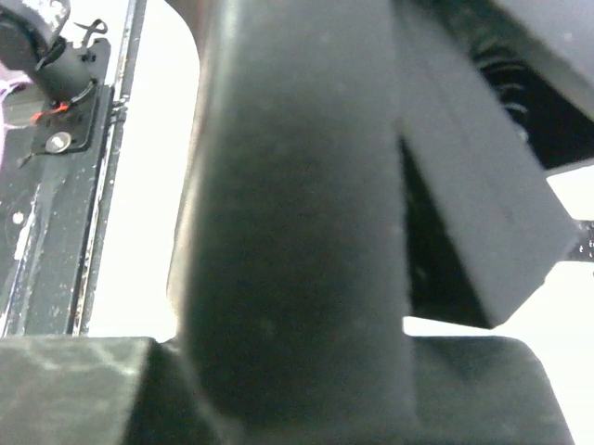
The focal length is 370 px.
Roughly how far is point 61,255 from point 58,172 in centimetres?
10.9

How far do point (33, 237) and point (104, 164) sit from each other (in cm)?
10.8

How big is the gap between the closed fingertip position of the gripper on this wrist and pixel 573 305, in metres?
0.296

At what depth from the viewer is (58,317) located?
34.5 centimetres

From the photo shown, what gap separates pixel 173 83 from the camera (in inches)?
18.60

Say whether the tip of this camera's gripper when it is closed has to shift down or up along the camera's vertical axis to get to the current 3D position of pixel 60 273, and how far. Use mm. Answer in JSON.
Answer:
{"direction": "down", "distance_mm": 30}

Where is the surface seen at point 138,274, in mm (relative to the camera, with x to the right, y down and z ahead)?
(-158, 50, 357)

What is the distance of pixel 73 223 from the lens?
0.390 meters

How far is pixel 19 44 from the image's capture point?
0.374m

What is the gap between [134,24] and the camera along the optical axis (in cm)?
53.8

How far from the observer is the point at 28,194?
40.9cm

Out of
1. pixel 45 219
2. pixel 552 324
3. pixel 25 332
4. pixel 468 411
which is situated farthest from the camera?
pixel 45 219

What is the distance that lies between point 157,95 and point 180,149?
0.099 metres

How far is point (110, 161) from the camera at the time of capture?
426 mm

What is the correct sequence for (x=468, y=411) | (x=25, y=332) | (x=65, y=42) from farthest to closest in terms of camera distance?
(x=65, y=42)
(x=25, y=332)
(x=468, y=411)

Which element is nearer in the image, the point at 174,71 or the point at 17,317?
the point at 17,317

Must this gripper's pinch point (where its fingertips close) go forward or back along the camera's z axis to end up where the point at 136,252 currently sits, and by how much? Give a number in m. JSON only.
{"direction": "forward", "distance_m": 0.219}

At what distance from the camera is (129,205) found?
394 mm

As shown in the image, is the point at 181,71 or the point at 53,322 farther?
the point at 181,71

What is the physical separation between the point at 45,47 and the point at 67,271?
240 mm

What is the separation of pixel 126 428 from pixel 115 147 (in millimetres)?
462

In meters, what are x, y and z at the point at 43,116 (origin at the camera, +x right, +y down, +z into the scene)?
(-0.326, -0.137, 0.457)

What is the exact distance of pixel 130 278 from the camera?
35.6 centimetres

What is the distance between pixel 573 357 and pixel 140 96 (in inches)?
21.15

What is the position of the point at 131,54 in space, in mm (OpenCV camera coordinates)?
(-237, -240, 509)

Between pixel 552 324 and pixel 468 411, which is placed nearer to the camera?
pixel 468 411

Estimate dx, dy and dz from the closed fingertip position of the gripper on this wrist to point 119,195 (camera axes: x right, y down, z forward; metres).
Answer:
(-0.194, -0.052, 0.253)
